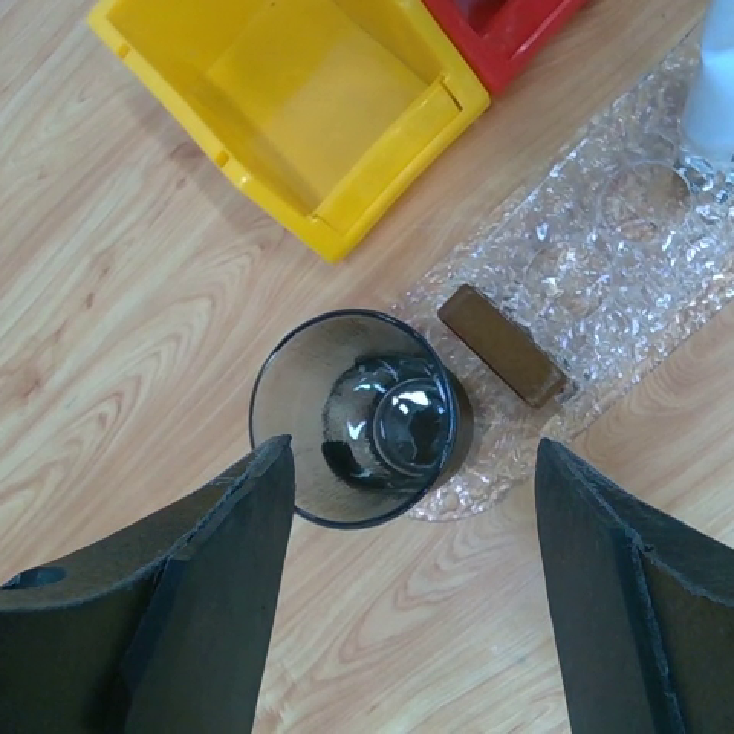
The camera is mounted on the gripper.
Q: What lateral correction lines the TCP up with the yellow bin at [294, 109]? (in mm)
A: Left: 75 mm.
Q: how far ahead along the gripper direction is the yellow bin at [294, 109]
(in mm)
A: 292 mm.
